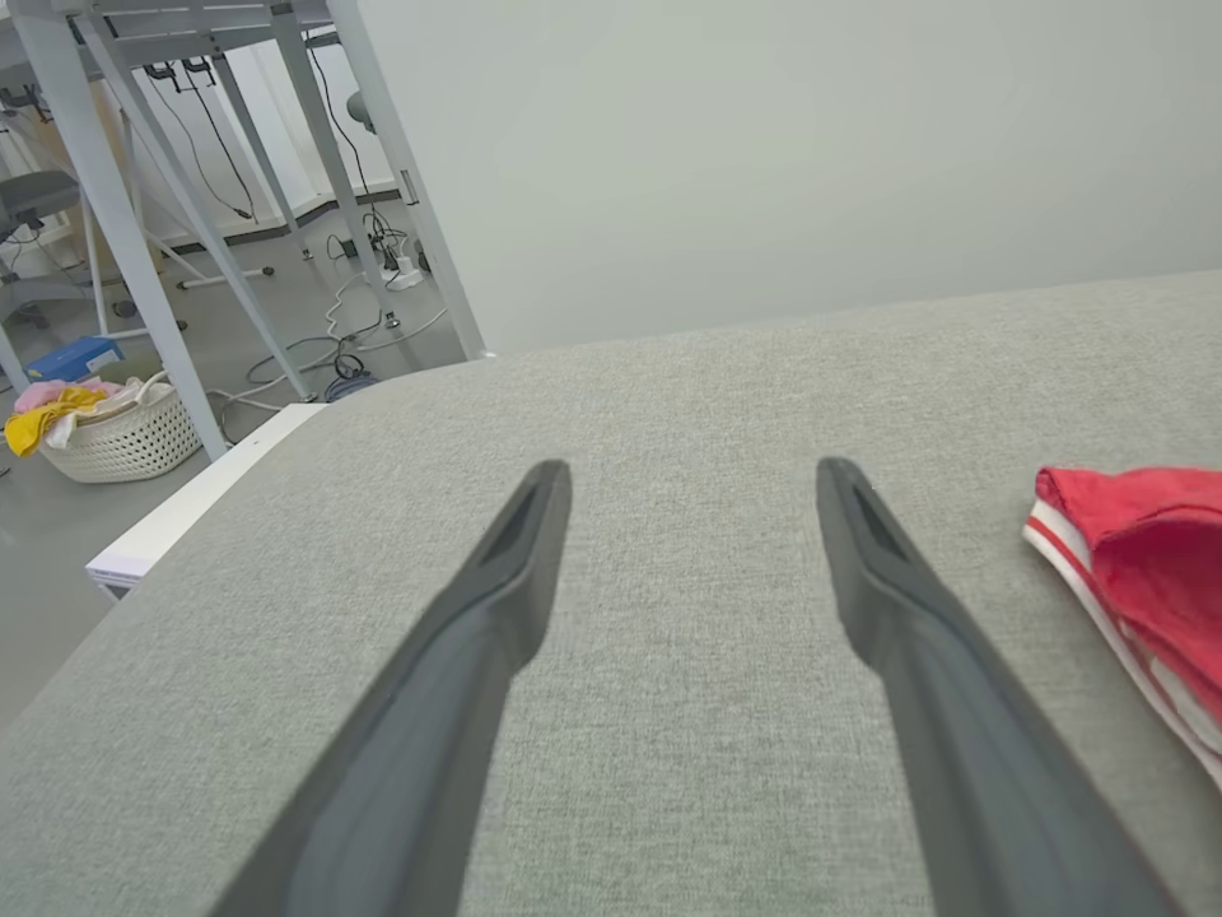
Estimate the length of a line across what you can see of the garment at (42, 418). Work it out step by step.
Real span ≈ 16.7 cm
Edges: (9, 444), (84, 387)
Span in the image = sqrt((84 - 9)^2 + (444 - 387)^2) = 94 px
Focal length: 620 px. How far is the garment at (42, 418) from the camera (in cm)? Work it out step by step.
Depth = focal length * real span / span in the image = 620 * 16.7 / 94 = 110.1 cm
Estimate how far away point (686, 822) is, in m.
0.174
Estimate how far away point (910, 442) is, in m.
0.281
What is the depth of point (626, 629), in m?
0.228
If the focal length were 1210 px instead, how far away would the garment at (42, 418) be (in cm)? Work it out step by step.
Depth = focal length * real span / span in the image = 1210 * 16.7 / 94 = 215.0 cm
